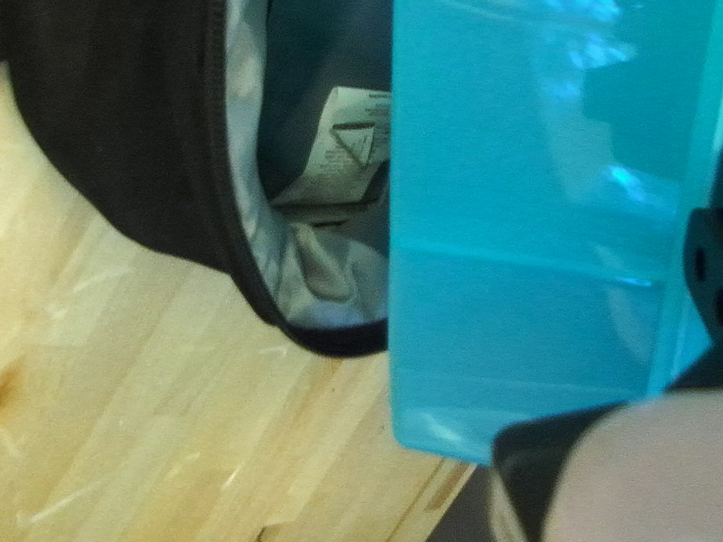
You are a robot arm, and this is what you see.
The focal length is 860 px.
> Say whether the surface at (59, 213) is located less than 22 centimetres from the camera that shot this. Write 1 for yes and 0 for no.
0
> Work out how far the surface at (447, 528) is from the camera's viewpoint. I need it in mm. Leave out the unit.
886
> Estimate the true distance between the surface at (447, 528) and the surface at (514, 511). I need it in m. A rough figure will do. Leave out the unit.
0.83
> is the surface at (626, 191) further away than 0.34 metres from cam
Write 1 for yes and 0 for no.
0
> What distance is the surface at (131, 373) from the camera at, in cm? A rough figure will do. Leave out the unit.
39
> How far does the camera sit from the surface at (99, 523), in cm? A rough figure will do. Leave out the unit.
44
